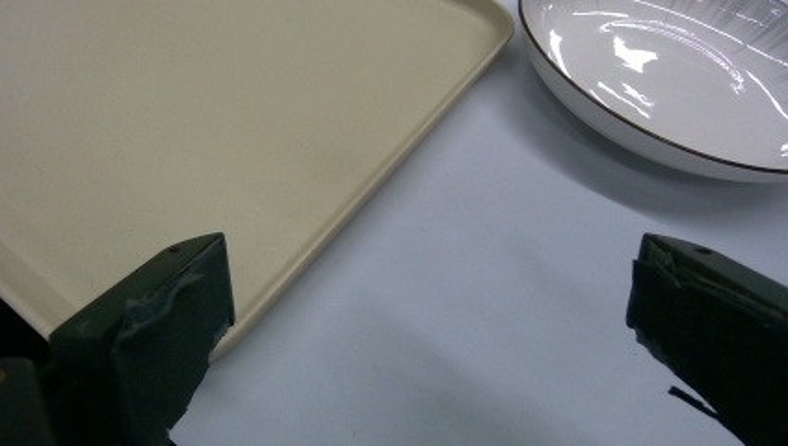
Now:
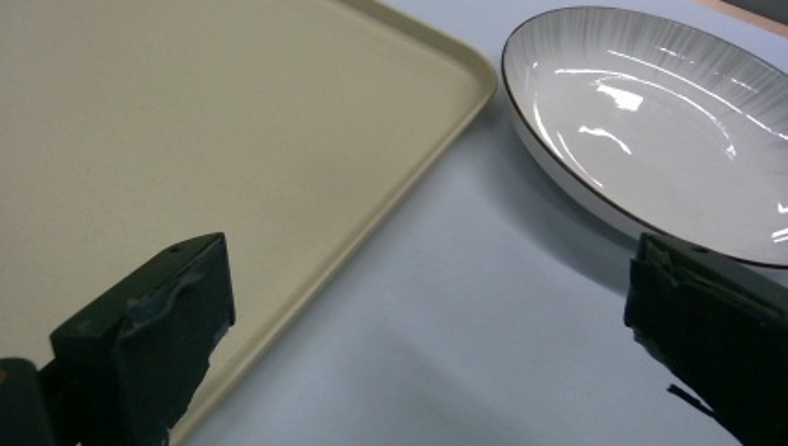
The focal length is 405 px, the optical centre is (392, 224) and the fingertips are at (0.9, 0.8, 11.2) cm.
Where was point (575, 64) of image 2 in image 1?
[587, 7]
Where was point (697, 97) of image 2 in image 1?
[709, 37]
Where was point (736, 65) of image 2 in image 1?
[747, 3]
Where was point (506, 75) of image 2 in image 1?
[524, 15]
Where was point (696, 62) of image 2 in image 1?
[706, 2]
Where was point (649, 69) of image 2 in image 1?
[660, 12]
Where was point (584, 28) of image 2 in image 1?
out of view
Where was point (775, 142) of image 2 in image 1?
[785, 74]
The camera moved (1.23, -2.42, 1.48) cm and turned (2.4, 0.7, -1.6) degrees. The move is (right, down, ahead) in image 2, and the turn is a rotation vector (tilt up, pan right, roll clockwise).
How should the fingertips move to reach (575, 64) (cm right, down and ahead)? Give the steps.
Same point in image 1: (587, 7)
Lens distortion: small
With the camera's turn undone = (587, 7) rotated by (-2.4, -0.7, 1.6) degrees = (583, 35)
Shift in y = 35 - 64 = -29 px
Pixels from centre = 35 - 224 = -189 px
Depth = (focal length * move down - pixels from centre * move ahead) / shift = (405 * (-2.42) - (-189) * 1.48) / (-29) = (-980.1 - (-279.72)) / (-29) = -700.38 / (-29) = 24.2 cm
Right of the camera = (x - centre x) * depth / focal length = (575 - 392) * 24.2 / 405 = 10.9 cm
Down from the camera = (y - centre y) * depth / focal length = (64 - 224) * 24.2 / 405 = -9.6 cm
Offset = (right, down, depth) - fingertips = (10.9, -9.6, 24.2) - (0.9, 0.8, 11.2) = (10.0, -10.4, 13.0) cm
If I closed now, would that point be between the fingertips? no
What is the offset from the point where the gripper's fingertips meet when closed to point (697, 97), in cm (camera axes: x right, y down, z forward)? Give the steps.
Same point in image 1: (709, 37)
Lens distortion: small
With the camera's turn undone = (709, 37) rotated by (-2.4, -0.7, 1.6) degrees = (700, 67)
Shift in y = 67 - 97 = -30 px
Pixels from centre = 67 - 224 = -157 px
Depth = (focal length * move down - pixels from centre * move ahead) / shift = (405 * (-2.42) - (-157) * 1.48) / (-30) = (-980.1 - (-232.36)) / (-30) = -747.74 / (-30) = 24.9 cm
Right of the camera ≈ 19.0 cm
Down from the camera ≈ -7.9 cm
Offset = (right, down, depth) - fingertips = (19.0, -7.9, 24.9) - (0.9, 0.8, 11.2) = (18.1, -8.7, 13.7) cm
If I closed now, would that point be between the fingertips? no
